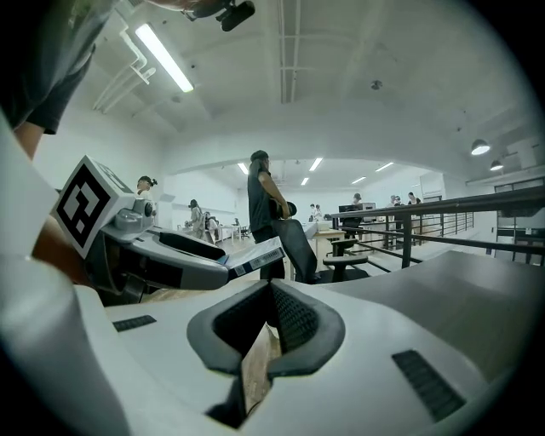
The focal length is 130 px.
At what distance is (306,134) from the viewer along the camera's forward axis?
7.776ft

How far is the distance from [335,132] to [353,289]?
301.4 cm

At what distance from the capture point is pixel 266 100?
220.3 centimetres

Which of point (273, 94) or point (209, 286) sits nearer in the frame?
point (209, 286)

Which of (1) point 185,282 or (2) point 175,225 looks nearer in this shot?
(1) point 185,282

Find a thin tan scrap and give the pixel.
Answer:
(253,375)

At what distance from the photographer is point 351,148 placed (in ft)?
7.657

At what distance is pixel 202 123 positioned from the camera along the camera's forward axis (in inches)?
96.85

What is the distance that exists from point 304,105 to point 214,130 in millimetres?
2050

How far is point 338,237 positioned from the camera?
160.7 centimetres

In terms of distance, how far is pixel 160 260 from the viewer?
3.43 inches

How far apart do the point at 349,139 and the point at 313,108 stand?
39.62 inches

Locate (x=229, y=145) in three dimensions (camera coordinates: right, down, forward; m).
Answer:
(-0.846, -1.477, 2.504)

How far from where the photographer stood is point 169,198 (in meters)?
2.705

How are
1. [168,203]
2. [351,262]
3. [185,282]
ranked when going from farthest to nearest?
[168,203] → [351,262] → [185,282]

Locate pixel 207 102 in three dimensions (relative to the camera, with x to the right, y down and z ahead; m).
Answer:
(-1.300, -2.355, 2.056)

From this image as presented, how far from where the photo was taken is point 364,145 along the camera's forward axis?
2.264m

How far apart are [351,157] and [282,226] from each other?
2.482m
